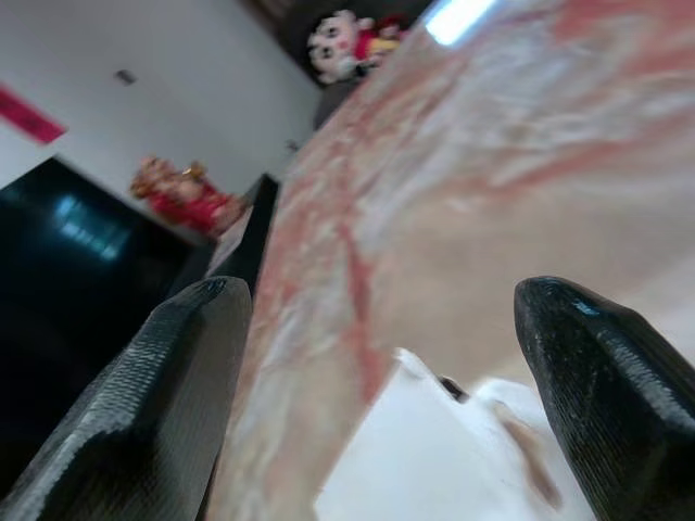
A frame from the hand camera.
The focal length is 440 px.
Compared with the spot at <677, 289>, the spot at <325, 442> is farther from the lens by 10 cm.
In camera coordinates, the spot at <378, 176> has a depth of 43 cm.
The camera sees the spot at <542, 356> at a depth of 9 cm.
